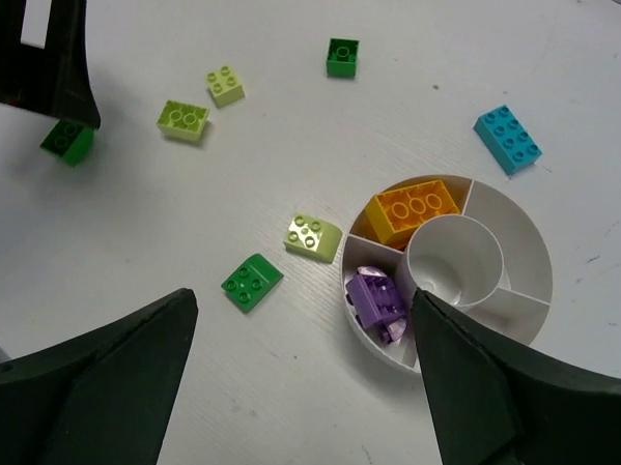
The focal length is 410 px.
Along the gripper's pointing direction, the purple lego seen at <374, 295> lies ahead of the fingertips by 0.069 meters.
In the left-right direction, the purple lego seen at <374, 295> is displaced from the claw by 0.042 meters right.
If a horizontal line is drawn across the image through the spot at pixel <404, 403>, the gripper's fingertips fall above it.
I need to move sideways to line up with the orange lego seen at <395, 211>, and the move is 0.060 meters right.
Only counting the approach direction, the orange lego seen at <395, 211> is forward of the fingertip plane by 0.130 meters.
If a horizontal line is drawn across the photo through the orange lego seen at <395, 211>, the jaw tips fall below it.
